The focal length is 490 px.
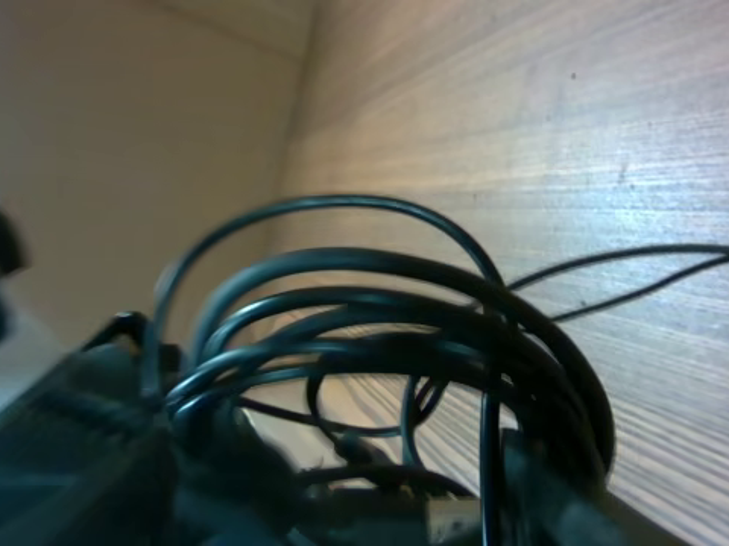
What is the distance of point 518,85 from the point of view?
1.312ft

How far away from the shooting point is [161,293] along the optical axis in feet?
2.790

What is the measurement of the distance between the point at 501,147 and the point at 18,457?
0.381 meters

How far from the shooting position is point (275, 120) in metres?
0.917

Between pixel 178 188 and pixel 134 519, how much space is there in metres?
0.854

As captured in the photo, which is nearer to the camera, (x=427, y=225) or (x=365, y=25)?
(x=427, y=225)

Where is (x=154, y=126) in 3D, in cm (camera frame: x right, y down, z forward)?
(-36.4, -25.3, 83.2)

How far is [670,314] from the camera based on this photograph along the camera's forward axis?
270mm

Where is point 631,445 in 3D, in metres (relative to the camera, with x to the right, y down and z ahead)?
(0.147, 0.095, 0.276)

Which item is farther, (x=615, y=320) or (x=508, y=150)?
(x=508, y=150)

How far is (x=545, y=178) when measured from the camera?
1.184ft

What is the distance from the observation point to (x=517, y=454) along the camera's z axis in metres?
0.090

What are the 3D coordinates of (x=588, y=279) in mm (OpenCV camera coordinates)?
(141, 4, 316)

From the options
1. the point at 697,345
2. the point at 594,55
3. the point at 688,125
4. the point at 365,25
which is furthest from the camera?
the point at 365,25

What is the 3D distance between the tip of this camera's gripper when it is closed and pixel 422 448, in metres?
0.366

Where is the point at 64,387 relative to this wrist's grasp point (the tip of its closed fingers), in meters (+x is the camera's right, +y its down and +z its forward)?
(-0.081, -0.002, 0.041)

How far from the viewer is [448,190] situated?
1.510ft

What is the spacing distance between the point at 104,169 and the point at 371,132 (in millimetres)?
482

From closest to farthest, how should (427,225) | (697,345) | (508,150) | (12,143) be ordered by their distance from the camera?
(697,345)
(508,150)
(427,225)
(12,143)

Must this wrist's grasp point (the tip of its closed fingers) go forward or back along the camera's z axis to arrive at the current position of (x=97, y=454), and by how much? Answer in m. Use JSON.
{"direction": "forward", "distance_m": 0.018}

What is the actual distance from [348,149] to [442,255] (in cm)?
28.9

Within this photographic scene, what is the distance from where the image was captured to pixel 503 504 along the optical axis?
0.095 m

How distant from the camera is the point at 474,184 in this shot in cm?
43.0

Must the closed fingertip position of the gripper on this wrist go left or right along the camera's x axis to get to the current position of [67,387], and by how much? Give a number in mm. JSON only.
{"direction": "left", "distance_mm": 80}

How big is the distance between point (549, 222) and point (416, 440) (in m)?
0.224

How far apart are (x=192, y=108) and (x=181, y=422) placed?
0.856 m

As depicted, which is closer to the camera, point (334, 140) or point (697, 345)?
point (697, 345)
